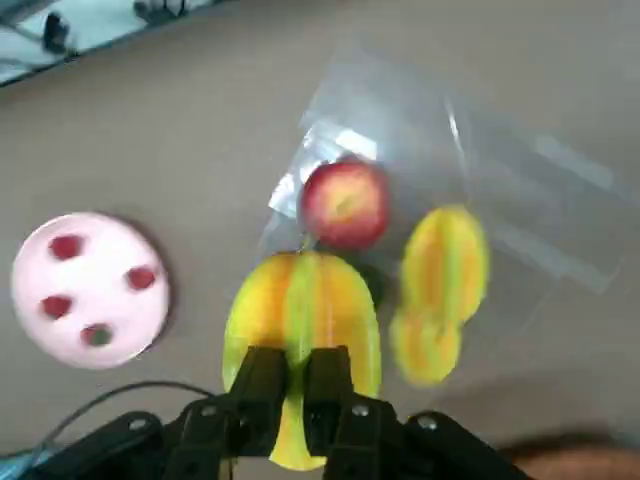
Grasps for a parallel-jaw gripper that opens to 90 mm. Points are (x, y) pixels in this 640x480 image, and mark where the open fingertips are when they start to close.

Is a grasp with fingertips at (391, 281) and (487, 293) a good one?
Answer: Yes

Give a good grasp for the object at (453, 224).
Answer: [[391, 263], [492, 264]]

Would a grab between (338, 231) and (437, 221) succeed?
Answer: No

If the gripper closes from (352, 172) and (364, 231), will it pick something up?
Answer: No

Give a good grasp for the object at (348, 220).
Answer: [[292, 199], [396, 206]]

